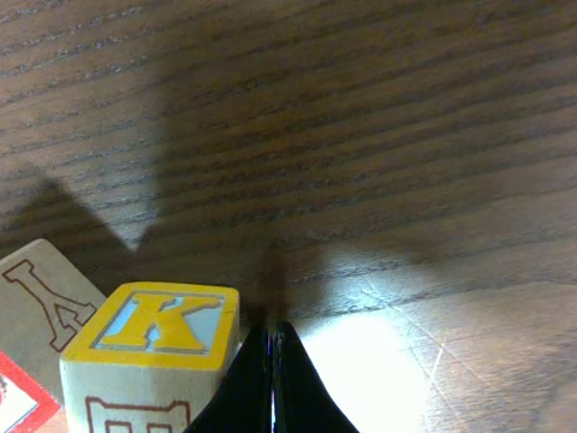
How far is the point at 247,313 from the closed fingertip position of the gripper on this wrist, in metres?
0.01

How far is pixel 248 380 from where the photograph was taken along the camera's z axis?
0.07 m

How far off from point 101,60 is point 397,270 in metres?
0.08

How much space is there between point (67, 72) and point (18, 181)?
2.9 centimetres

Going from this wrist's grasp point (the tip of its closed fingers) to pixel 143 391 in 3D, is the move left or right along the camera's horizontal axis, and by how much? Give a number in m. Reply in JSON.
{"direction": "left", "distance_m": 0.020}

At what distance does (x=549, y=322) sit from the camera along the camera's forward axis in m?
0.10

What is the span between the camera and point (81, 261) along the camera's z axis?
94mm

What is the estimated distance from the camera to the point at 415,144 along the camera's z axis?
3.36 inches

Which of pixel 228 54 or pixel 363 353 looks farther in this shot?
pixel 363 353

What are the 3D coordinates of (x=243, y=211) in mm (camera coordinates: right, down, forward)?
(-11, -1, 90)

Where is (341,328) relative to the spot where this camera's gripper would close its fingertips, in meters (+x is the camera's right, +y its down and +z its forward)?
(0.019, -0.006, 0.005)

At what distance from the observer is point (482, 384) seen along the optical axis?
0.10 metres

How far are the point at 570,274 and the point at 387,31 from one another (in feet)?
0.23

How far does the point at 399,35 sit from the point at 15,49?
0.266ft

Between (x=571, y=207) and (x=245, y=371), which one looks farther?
(x=571, y=207)

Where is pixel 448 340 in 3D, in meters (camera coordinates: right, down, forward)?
(0.040, 0.031, 0.100)

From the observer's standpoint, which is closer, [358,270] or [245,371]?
[245,371]

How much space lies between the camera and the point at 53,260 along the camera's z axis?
3.57 inches

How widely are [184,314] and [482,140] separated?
0.242 feet

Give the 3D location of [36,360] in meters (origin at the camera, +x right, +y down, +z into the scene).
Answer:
(-0.049, 0.028, 0.073)

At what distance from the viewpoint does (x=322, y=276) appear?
9.5 cm

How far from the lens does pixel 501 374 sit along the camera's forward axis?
103mm

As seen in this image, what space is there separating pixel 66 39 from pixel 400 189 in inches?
3.11

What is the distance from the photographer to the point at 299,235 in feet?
0.30
